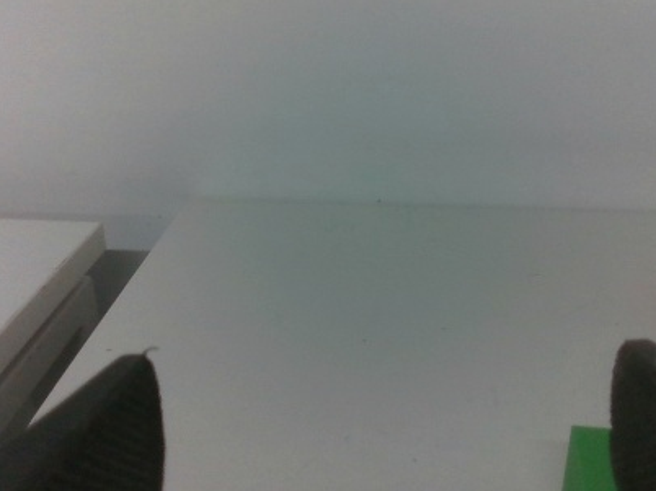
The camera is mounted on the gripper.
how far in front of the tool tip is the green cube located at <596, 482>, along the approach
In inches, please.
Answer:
4.9 in
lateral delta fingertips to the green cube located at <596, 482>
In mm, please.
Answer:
85 mm to the right
